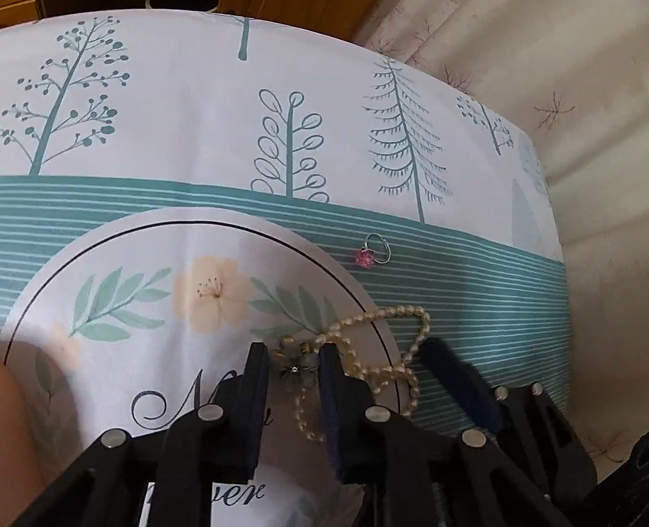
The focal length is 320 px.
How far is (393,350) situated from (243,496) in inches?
3.96

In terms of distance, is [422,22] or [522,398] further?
[422,22]

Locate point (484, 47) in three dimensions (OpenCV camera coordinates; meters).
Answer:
(0.246, -0.317, 0.343)

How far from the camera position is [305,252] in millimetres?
145

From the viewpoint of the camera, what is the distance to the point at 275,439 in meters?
0.120

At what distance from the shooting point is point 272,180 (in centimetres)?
14.6

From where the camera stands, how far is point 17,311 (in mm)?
85

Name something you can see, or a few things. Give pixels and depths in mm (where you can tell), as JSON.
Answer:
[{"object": "small flower clasp", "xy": [297, 363], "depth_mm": 131}, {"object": "pearl necklace", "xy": [393, 368]}, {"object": "pink stone", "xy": [367, 255], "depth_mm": 158}]

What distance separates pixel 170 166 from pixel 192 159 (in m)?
0.011

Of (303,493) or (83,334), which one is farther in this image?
(303,493)

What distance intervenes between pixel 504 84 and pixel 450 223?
0.336m

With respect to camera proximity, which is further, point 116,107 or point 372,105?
point 372,105

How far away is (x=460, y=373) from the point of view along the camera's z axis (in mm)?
136

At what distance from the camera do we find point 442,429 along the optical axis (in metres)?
0.158

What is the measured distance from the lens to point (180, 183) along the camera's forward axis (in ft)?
0.417

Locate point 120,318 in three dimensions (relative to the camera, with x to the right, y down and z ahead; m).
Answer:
(-0.080, 0.021, 0.106)

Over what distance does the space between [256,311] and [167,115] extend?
0.348 ft

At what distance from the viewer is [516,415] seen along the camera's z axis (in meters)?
0.117
